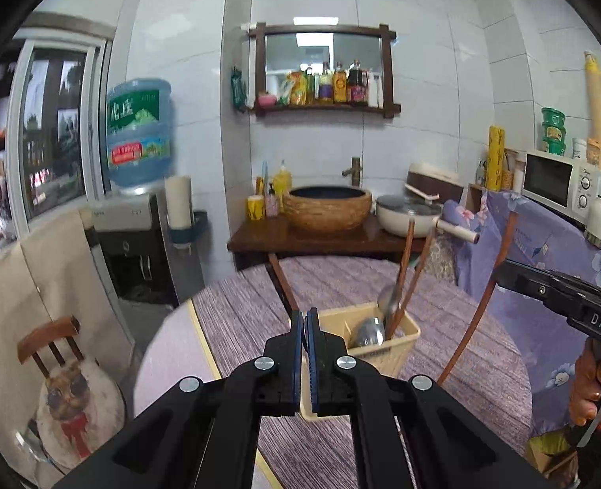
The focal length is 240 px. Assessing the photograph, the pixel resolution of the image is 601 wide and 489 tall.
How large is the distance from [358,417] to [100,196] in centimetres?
110.0

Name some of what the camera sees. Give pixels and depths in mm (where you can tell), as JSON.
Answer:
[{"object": "bamboo-style tap", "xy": [354, 171], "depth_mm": 1120}, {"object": "woven-looking basin", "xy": [326, 208], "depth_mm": 857}, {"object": "white microwave", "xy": [559, 183]}, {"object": "wooden chair", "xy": [51, 343]}, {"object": "blue water bottle", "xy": [139, 131]}, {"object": "wooden counter", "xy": [303, 237], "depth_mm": 931}]

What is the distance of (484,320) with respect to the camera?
16.88 inches

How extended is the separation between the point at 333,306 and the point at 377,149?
95.0cm

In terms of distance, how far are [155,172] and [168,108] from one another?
0.799ft

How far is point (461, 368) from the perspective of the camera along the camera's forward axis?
0.323m

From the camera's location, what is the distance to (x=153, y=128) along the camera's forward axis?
0.630m

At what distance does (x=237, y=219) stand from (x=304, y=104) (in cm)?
62.0

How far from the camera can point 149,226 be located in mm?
646

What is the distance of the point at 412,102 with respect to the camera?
103.1 cm

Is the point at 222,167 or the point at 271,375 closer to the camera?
the point at 271,375

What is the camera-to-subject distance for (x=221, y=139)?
0.813 meters

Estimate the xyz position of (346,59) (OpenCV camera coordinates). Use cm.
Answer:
(23.4, -96.3, 96.9)

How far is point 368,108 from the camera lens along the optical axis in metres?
0.997

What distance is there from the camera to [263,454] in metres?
0.221

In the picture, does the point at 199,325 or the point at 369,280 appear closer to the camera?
the point at 199,325

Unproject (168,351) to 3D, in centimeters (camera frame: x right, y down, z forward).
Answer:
(-25.5, 20.2, 38.2)

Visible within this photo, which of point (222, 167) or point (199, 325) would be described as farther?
point (222, 167)
